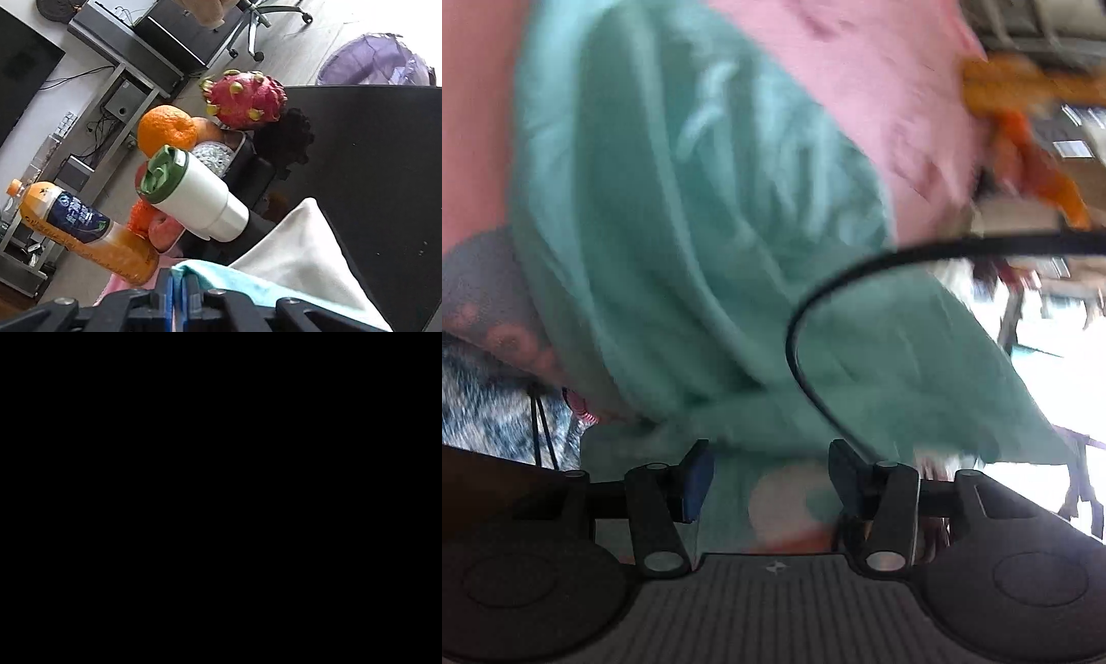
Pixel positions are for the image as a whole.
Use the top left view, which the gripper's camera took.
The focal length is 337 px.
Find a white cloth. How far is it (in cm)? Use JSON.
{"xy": [300, 259], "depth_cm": 32.4}
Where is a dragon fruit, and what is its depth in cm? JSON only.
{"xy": [242, 100], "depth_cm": 53.3}
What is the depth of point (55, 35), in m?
2.21
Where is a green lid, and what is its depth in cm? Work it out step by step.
Pixel: (165, 176)
Edge pixels: (148, 201), (176, 148)
Apparent size = sqrt((176 - 148)^2 + (201 - 148)^2) = 60 px
True size ≈ 7.8 cm
Depth = focal length * true size / apparent size = 337 * 7.8 / 60 = 43.8 cm
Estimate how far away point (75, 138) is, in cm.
242.5
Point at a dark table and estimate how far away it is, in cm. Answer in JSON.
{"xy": [400, 177], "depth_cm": 31.2}
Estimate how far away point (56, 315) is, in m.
0.08
